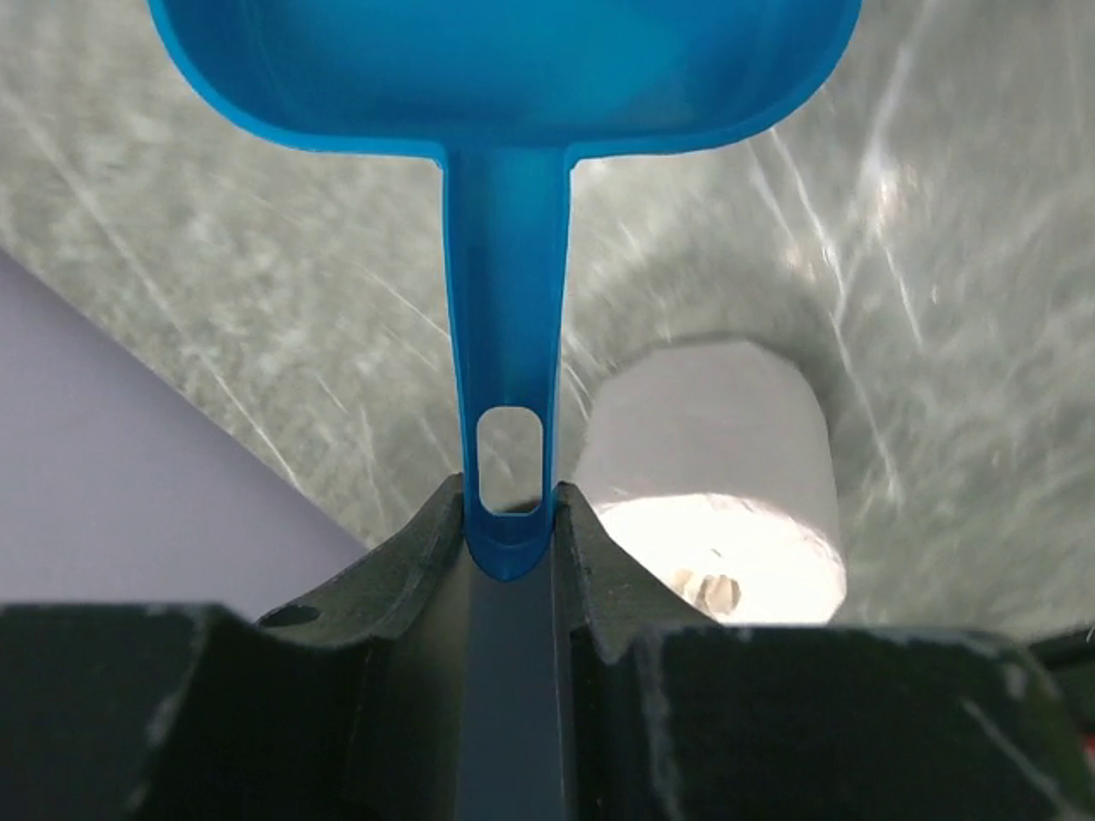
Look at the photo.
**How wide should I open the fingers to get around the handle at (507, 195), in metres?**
Around 0.017 m.

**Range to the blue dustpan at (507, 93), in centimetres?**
Around 11.9 cm.

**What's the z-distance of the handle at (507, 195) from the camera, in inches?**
Around 4.1 in.

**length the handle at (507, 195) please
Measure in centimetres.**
Around 7.8 cm.

